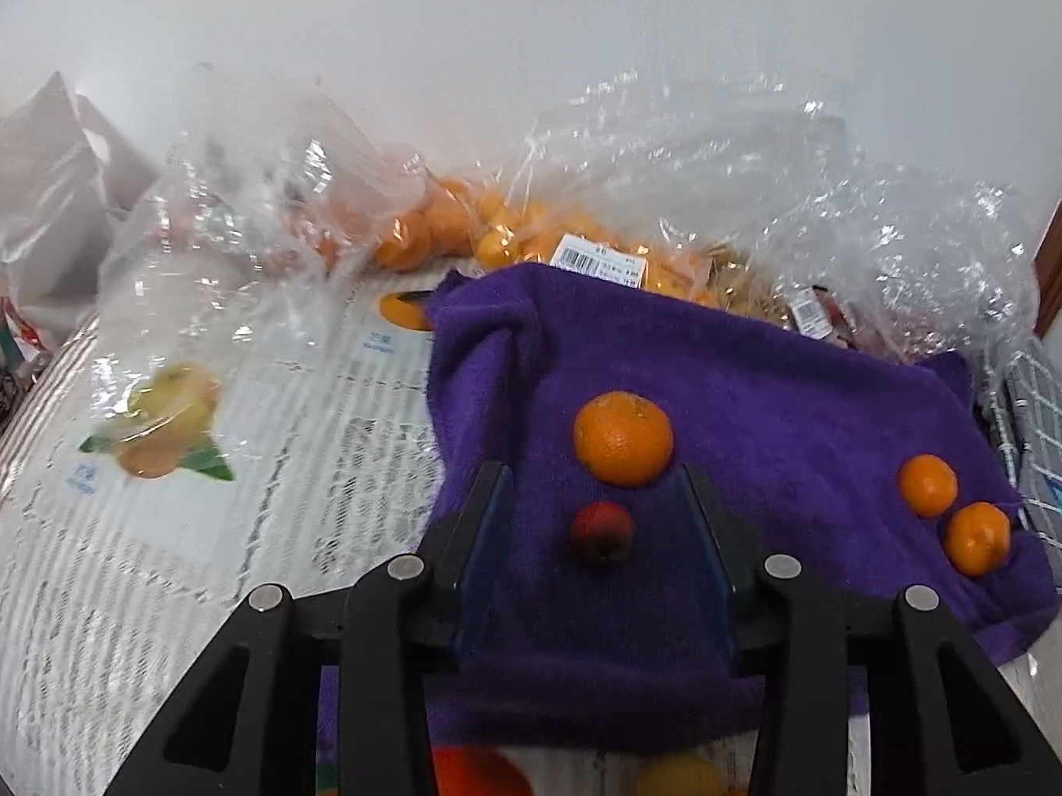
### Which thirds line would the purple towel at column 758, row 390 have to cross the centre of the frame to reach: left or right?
Left.

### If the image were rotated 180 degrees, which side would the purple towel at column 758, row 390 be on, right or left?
Left.

